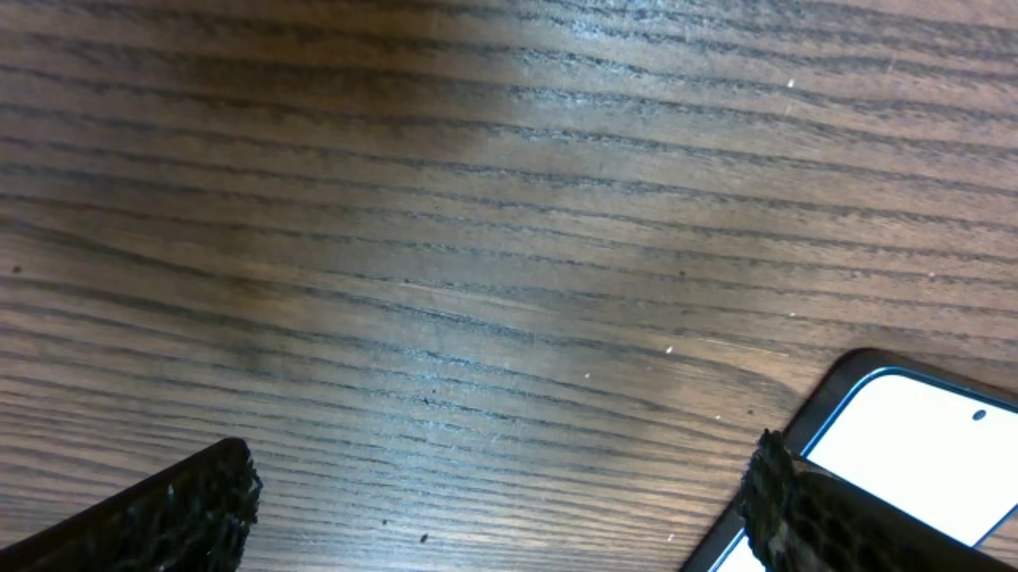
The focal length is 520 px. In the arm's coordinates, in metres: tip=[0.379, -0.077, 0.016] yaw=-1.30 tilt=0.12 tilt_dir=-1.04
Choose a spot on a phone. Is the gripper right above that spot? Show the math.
Phone: at (899, 426)
Spot straight below the gripper: (494, 394)
Offset right in the picture ≈ 0.098 m
Offset up in the picture ≈ -0.012 m
Picture right, in the arm's axes = (cos(yaw), sin(yaw)) = (cos(-1.30), sin(-1.30)) = (0.267, -0.964)
Picture up, in the arm's axes = (-sin(yaw), cos(yaw)) = (0.964, 0.267)
Move = offset right · picture right + offset up · picture up = 0.098 · (0.267, -0.964) + (-0.012) · (0.964, 0.267) = (0.015, -0.098) m
New position = tip + move = (0.379, -0.077) + (0.015, -0.098) = (0.394, -0.175) m
Length of the move = √(0.015² + (-0.098)²) = 0.099 m
Lined up (within 0.02 m)? 0.099 ≥ 0.02, so no
